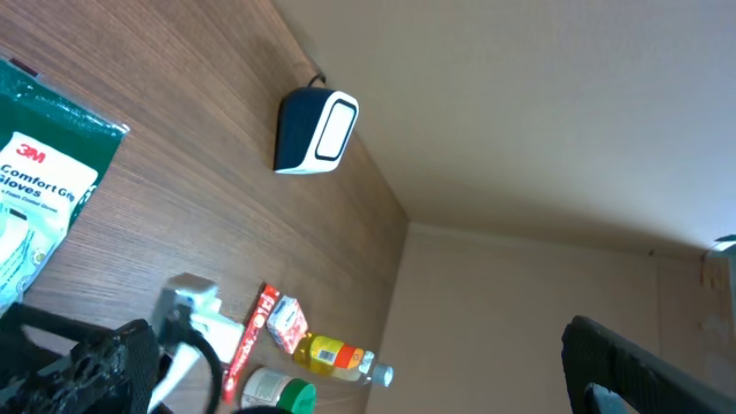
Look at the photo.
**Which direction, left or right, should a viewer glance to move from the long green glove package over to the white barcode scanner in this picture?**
Right.

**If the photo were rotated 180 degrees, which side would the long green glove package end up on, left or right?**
Right.

